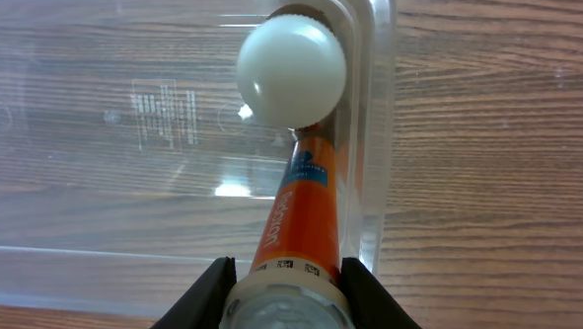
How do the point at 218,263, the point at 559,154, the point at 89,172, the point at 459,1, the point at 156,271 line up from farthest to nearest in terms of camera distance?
the point at 156,271
the point at 89,172
the point at 559,154
the point at 459,1
the point at 218,263

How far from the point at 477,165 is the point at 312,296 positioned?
0.577 feet

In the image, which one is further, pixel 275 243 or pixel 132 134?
pixel 132 134

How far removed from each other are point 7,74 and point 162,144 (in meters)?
0.12

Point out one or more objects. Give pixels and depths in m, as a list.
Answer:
- orange tube (298, 205): 0.112 m

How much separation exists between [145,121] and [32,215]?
0.13 metres

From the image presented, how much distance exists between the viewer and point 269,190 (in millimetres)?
220

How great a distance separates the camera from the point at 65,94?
0.21 metres

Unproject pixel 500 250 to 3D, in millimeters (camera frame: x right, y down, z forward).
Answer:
(143, 59, 220)

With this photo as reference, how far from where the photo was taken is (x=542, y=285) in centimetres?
22.6

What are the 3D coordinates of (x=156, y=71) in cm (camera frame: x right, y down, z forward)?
(-8.7, -5.9, 20.1)

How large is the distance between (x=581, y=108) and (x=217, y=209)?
0.773 feet

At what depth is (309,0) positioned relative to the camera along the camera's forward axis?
0.18 m

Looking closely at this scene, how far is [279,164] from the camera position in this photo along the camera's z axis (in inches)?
8.39

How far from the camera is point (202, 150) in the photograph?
21.5 centimetres

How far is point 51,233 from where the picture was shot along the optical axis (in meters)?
0.25

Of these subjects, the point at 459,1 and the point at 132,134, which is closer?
the point at 459,1

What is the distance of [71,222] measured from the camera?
24.3 cm
